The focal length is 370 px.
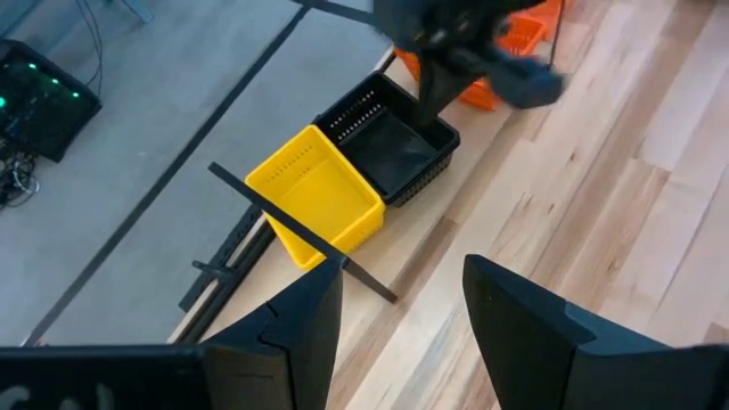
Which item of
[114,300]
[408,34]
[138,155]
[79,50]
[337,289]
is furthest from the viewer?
[79,50]

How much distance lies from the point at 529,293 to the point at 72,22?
3.56 meters

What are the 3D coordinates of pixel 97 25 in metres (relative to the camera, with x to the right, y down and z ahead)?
(-2.009, -1.361, 2.705)

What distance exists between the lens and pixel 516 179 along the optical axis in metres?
0.48

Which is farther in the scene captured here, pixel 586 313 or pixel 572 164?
pixel 572 164

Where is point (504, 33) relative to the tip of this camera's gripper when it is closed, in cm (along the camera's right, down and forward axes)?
(9.6, -15.6, 17.7)

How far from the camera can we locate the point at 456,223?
48.2cm

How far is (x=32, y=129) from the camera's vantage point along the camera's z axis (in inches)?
83.49

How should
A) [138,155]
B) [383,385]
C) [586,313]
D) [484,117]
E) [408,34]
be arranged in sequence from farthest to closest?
[138,155]
[484,117]
[383,385]
[408,34]
[586,313]

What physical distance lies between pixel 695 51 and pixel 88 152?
2.70m

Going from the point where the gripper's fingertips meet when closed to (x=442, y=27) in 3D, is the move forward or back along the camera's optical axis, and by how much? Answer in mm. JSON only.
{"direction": "forward", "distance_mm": 135}

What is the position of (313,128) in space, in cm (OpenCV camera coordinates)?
(-6.9, -10.3, 47.0)

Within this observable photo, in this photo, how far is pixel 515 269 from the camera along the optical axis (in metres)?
0.44

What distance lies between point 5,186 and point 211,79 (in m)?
1.47

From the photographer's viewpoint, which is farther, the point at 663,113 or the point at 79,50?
the point at 79,50

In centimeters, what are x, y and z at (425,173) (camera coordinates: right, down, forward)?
(6.8, -4.2, 44.0)

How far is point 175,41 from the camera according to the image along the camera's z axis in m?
2.37

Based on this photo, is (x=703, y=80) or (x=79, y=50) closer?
(x=703, y=80)

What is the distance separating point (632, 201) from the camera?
43.2 cm

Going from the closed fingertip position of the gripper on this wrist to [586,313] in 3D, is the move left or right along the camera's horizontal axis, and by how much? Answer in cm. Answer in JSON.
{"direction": "right", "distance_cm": 3.1}

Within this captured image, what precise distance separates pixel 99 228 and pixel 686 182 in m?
2.31

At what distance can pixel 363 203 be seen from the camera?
1.544 ft

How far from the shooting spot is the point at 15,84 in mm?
2025

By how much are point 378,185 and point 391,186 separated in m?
0.02

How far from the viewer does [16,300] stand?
186.8 centimetres

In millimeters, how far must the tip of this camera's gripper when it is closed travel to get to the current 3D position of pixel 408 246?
378

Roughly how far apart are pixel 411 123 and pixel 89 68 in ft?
9.53
